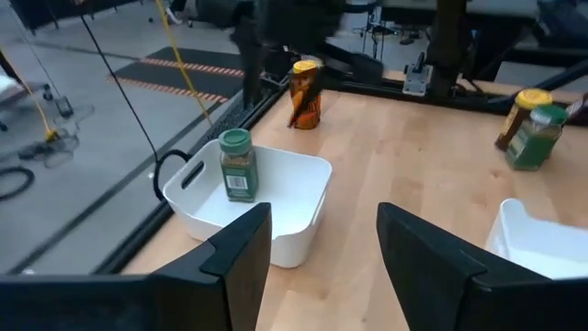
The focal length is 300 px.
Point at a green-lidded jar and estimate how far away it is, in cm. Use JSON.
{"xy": [236, 164], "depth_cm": 41.6}
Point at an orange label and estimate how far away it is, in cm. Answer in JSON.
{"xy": [313, 116], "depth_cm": 61.4}
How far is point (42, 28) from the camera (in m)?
4.210
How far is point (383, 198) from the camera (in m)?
0.469
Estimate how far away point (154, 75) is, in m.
3.106
